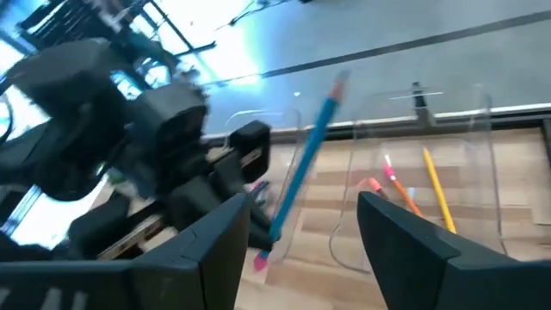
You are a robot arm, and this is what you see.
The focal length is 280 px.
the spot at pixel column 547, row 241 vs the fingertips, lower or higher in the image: lower
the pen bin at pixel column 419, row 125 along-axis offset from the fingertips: 0.357 m
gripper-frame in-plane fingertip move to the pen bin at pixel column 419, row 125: 0.219 m to the right, 0.059 m down
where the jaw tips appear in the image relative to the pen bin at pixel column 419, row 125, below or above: below
